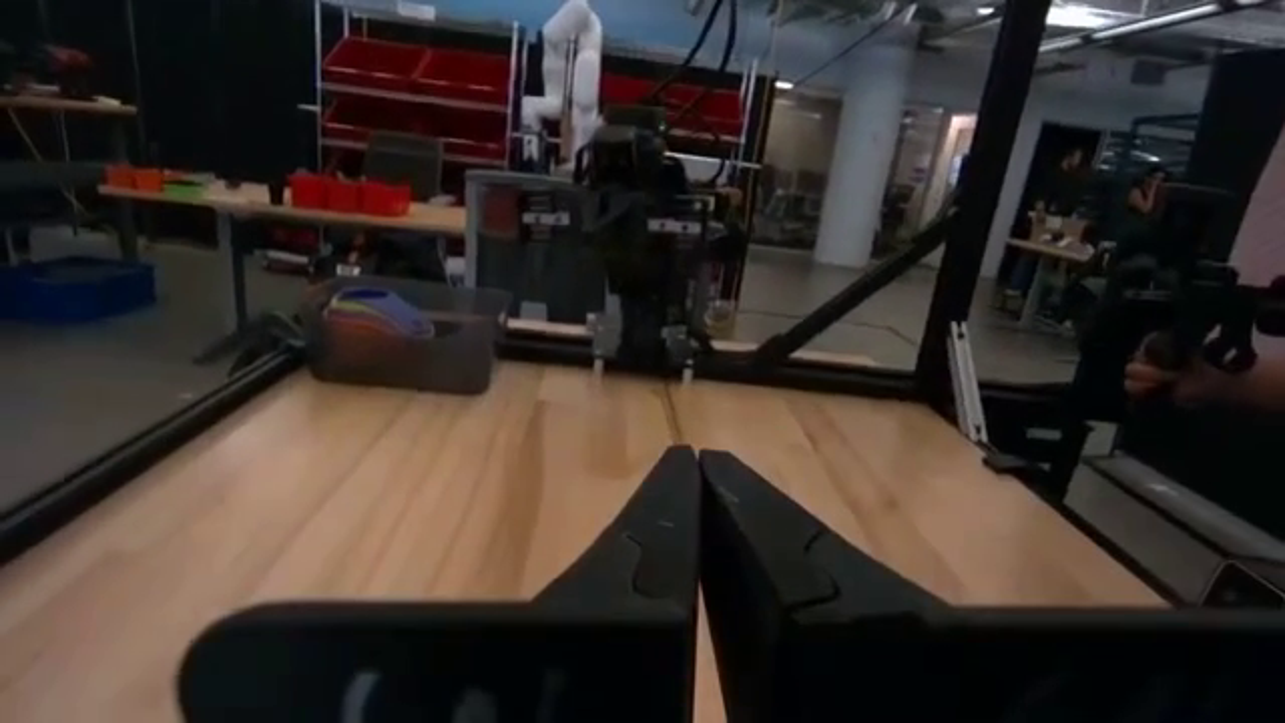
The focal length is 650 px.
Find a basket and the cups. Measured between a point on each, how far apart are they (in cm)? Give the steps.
Basket: at (402, 344), depth ≈ 62.0 cm
Cups: at (378, 312), depth ≈ 62.0 cm
Offset across the image ≈ 3.9 cm
Depth offset = 62.0 − 62.0 = 0.0 cm
Straight-line distance = √(offset across the image² + depth offset²) = √(3.9² + 0.0²) = 3.9 cm
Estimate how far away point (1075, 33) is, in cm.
452.7
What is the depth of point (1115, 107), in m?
4.746
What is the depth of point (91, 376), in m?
2.596
